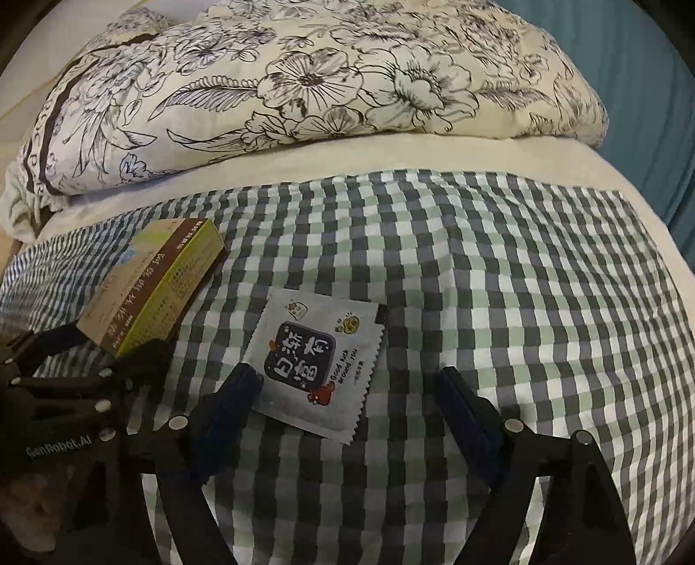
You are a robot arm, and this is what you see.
The picture puts the surface at (505, 169) at a depth of 21.8 cm.
With the surface at (396, 342) set to zero depth, the surface at (169, 175) sits at 15.5 cm.
Relative to the camera, the surface at (119, 348) sits at a depth of 9.9 cm.
